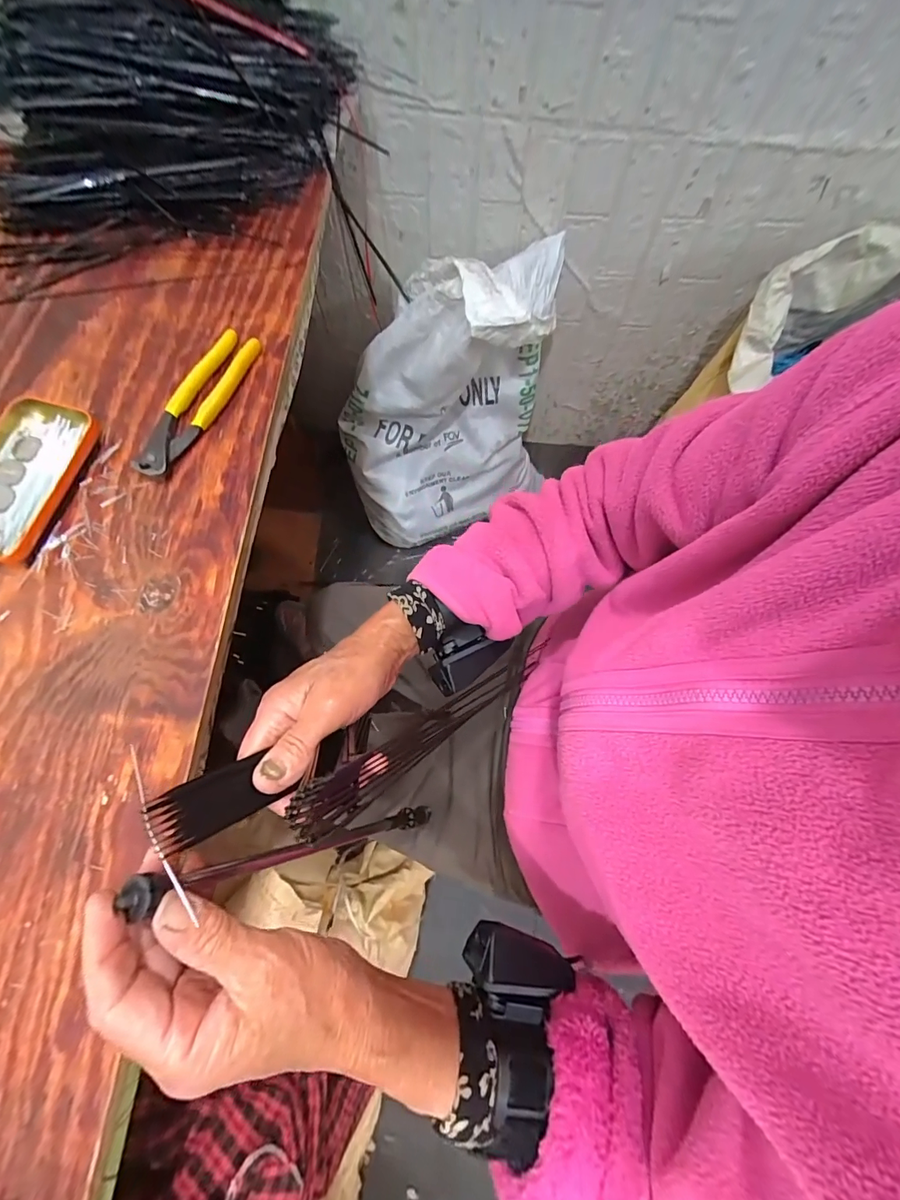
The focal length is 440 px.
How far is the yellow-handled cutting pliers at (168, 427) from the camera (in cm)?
40.0
